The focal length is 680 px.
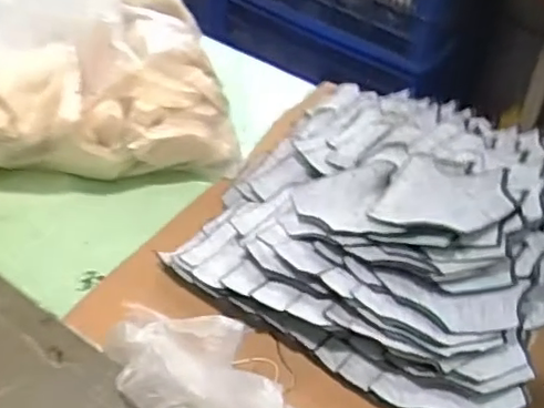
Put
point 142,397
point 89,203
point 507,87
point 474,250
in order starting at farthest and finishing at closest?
point 507,87
point 89,203
point 474,250
point 142,397

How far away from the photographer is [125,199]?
2.391ft

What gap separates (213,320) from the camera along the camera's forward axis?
52.9 cm

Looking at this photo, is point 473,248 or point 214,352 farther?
point 473,248

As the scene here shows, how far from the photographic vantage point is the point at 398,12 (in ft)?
4.922

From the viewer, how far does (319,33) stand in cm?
170.3

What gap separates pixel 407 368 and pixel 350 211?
15.1cm

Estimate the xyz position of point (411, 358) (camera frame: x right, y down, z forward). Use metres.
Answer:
(0.114, 0.126, 0.548)

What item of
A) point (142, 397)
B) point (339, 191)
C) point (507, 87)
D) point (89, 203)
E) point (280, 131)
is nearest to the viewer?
point (142, 397)

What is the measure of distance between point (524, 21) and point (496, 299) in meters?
1.156

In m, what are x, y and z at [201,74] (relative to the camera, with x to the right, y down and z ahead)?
(-0.078, -0.142, 0.762)

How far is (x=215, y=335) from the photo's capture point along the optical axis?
0.508 metres

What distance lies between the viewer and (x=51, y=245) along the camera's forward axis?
2.281ft

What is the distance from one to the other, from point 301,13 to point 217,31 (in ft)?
0.990

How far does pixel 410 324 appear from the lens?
1.856 ft

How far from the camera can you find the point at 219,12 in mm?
1866

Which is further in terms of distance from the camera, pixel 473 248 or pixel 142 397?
pixel 473 248

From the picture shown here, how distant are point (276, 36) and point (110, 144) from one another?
1.169 meters

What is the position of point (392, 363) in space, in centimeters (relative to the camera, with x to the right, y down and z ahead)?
(10.1, 13.3, 56.2)

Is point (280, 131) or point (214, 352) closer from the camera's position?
point (214, 352)

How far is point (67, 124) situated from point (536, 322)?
1.617 ft

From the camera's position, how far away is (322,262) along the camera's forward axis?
60.7 cm

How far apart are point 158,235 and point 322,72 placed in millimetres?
1152
